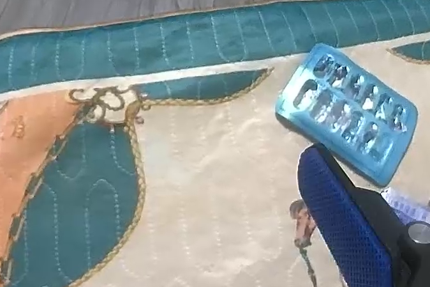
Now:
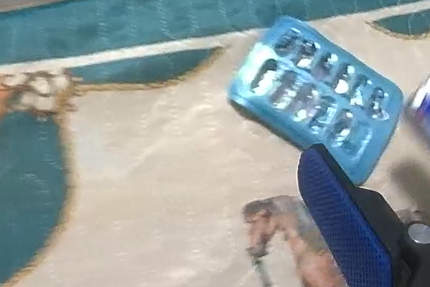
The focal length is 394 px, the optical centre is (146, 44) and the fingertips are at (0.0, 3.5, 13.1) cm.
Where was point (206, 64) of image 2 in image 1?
[255, 84]
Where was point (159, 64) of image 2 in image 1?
[216, 83]
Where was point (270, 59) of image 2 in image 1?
[310, 79]
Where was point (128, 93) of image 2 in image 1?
[190, 108]
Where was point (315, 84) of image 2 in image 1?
[346, 101]
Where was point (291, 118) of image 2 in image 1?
[328, 130]
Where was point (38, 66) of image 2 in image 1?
[107, 83]
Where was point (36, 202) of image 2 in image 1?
[107, 205]
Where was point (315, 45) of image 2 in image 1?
[346, 68]
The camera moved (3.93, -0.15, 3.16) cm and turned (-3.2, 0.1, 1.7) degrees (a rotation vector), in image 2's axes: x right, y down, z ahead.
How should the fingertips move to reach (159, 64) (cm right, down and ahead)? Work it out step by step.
Same point in image 1: (216, 83)
Lens distortion: small
With the camera's turn undone = (216, 83) rotated by (3.2, -0.1, -1.7) degrees = (216, 59)
Parallax in x = 216 - 159 = 57 px
Pixels from centre = 216 - 146 = 70 px
Depth = (focal length * move right - pixels from centre * move ahead) / parallax = (394 * 3.93 - 70 * 3.16) / 57 = (1548.42 - 221.2) / 57 = 1327.22 / 57 = 23.3 cm
Right of the camera = (x - centre x) * depth / focal length = (159 - 146) * 23.3 / 394 = 0.8 cm
Down from the camera = (y - centre y) * depth / focal length = (64 - 44) * 23.3 / 394 = 1.2 cm
Offset = (right, down, depth) - fingertips = (0.8, 1.2, 23.3) - (0.0, 3.5, 13.1) = (0.8, -2.3, 10.2) cm
Between the fingers? no
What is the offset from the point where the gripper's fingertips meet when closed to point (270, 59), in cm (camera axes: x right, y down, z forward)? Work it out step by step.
Same point in image 1: (310, 79)
Lens distortion: too large to triangulate
Estimated depth ≈ 22.3 cm
Right of the camera ≈ 7.3 cm
Down from the camera ≈ 0.8 cm
Offset = (right, down, depth) - fingertips = (7.3, 0.8, 22.3) - (0.0, 3.5, 13.1) = (7.3, -2.7, 9.2) cm
Between the fingers? no
